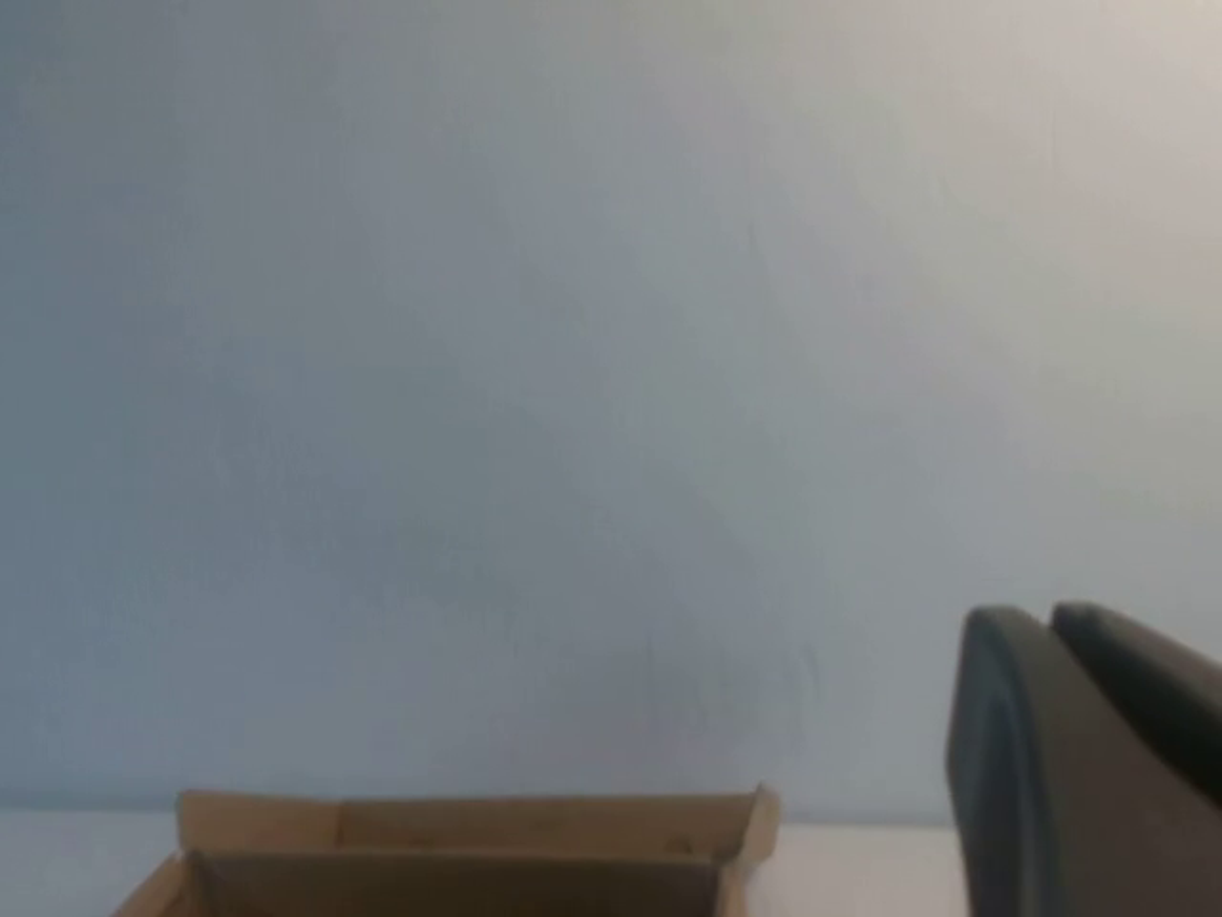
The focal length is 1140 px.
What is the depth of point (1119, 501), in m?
0.724
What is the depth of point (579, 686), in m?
0.838
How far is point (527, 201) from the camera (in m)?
0.727
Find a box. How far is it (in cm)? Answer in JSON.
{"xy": [256, 854], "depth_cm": 64.4}
